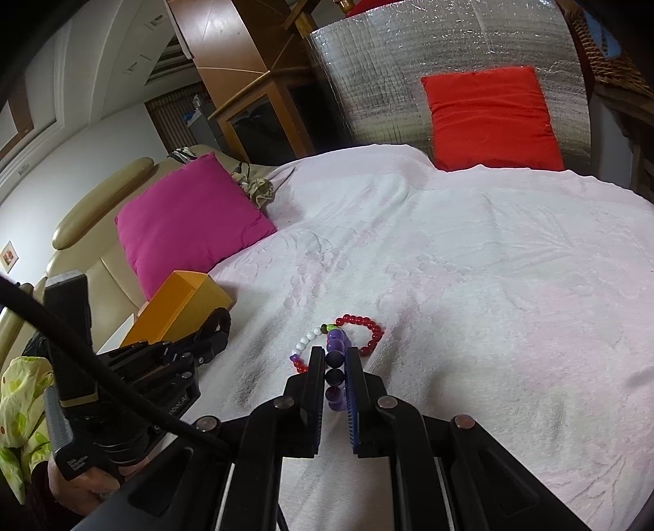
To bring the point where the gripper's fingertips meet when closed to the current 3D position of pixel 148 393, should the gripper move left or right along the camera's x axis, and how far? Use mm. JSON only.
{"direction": "left", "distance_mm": 116}

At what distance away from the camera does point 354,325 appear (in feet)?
0.880

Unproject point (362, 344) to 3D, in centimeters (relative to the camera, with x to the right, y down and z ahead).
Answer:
(3.1, 5.7, 24.6)

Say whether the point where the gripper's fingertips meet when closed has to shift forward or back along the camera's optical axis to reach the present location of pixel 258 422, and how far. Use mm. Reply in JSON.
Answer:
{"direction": "back", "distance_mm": 64}

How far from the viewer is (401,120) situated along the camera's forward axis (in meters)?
0.783

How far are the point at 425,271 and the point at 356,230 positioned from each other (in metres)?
0.178

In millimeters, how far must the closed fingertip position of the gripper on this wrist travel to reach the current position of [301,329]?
169

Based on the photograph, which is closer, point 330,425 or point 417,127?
point 330,425

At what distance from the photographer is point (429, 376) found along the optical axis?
18.9cm

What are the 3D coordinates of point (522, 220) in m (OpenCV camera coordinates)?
(0.277, -0.097, 0.277)

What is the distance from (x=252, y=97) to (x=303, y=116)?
0.227 meters

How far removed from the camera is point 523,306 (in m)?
0.187

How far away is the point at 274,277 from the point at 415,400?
29.4 centimetres

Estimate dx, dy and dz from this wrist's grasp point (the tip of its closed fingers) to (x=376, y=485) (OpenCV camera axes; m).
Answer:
(0.032, 0.106, 0.008)

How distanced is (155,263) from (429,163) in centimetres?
71.5

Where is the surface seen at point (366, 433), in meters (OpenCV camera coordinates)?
(0.011, 0.044, 0.066)

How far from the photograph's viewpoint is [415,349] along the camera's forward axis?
213 mm

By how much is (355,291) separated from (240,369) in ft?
0.554

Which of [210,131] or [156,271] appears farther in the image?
[210,131]

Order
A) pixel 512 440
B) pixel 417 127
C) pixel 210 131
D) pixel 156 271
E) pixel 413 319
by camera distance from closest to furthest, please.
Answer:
pixel 512 440
pixel 413 319
pixel 156 271
pixel 417 127
pixel 210 131

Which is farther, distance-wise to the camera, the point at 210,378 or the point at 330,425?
the point at 210,378

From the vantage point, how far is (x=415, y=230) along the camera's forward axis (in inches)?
13.93

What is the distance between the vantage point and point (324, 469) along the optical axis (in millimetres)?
161

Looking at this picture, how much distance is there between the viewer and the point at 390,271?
11.88 inches

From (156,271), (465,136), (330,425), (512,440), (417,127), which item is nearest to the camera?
(512,440)

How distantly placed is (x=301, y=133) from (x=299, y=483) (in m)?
1.001

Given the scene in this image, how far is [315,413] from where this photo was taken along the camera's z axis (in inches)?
2.98
